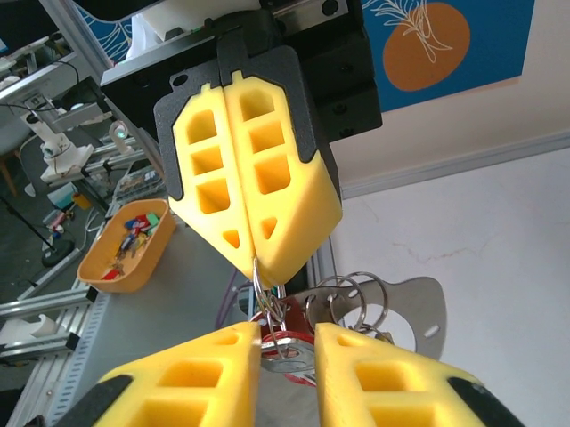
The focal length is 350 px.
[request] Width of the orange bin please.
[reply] 25.1 cm
